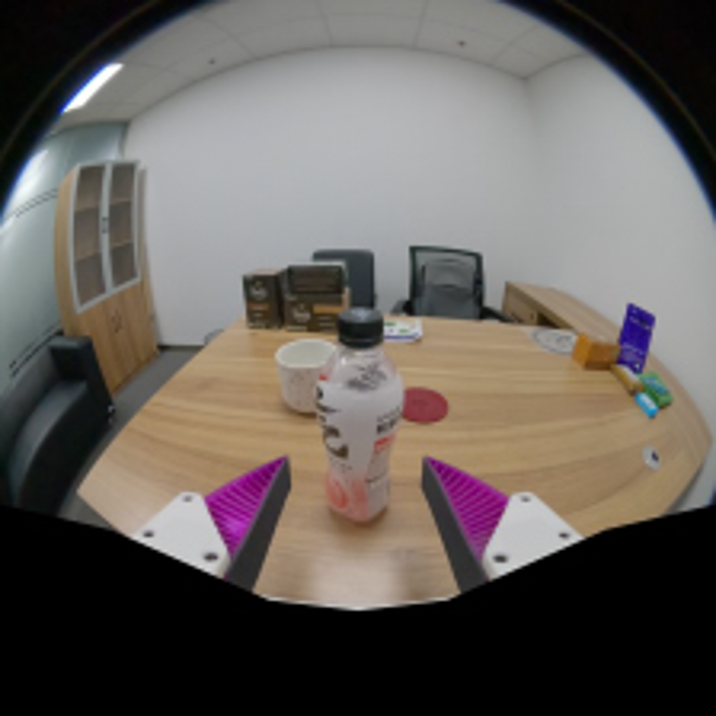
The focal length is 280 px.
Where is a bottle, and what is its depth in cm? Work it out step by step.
Pixel: (359, 391)
Edge pixels: (318, 413), (401, 413)
Size in the image = 401 - 318 = 83 px
True size ≈ 5.8 cm
Distance from the camera = focal length * true size / size in the image = 280 * 5.8 / 83 = 19.6 cm
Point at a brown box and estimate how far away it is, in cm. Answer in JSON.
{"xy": [263, 292], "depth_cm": 65.5}
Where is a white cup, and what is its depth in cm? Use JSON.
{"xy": [295, 381], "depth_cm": 37.2}
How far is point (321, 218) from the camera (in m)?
1.670
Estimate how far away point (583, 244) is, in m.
1.122
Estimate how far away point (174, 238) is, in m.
1.745
